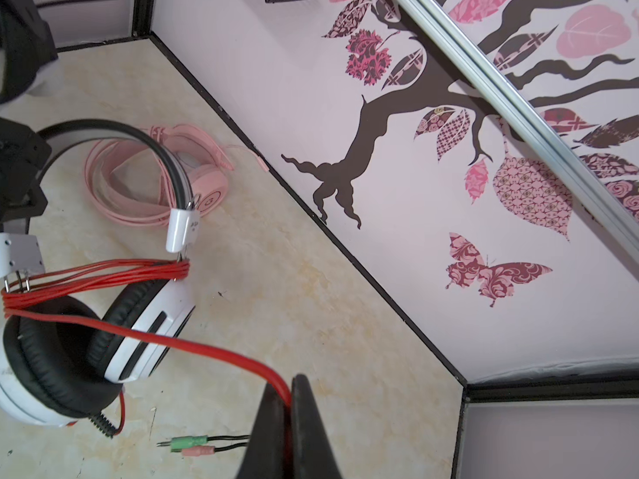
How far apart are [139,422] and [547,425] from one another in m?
0.76

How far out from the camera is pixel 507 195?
55.4cm

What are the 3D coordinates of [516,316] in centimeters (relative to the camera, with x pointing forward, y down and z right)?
(68.3, 15.2, 41.2)

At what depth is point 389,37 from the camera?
489 mm

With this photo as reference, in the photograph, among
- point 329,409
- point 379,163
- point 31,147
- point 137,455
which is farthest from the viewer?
point 379,163

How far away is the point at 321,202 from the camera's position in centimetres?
72.9

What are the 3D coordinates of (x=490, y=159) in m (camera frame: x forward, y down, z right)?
(0.531, -0.130, 0.288)

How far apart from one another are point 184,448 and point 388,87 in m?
0.62

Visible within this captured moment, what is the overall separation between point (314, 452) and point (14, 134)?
0.804 ft

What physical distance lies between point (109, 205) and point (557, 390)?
3.055 feet

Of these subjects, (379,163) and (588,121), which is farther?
(379,163)

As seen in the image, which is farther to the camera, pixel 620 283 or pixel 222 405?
pixel 620 283

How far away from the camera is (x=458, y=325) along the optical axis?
759mm

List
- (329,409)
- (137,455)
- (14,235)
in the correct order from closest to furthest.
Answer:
(14,235) → (137,455) → (329,409)

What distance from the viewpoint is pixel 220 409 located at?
43.4cm

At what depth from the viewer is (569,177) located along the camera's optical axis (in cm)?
45.8

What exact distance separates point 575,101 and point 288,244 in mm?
503

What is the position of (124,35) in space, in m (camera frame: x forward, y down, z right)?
(0.643, -0.469, -0.481)

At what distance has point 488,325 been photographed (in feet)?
2.38

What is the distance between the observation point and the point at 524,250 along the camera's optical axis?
1.951ft

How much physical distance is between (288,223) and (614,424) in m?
0.68

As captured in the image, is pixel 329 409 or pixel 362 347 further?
pixel 362 347

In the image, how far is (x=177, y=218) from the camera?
0.23 m
